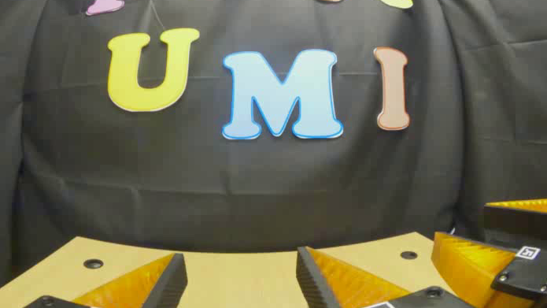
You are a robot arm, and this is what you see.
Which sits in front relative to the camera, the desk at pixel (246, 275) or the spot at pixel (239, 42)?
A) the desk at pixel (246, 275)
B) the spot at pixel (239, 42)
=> A) the desk at pixel (246, 275)
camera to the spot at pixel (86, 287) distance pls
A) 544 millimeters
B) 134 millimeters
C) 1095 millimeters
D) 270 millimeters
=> D) 270 millimeters
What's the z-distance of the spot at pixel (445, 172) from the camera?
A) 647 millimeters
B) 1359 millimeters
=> A) 647 millimeters
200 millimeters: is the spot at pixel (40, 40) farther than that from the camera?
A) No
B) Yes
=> B) Yes
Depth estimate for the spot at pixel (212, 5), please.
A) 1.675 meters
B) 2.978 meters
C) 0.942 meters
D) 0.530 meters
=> D) 0.530 meters
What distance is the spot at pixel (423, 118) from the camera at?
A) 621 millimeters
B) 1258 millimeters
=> A) 621 millimeters
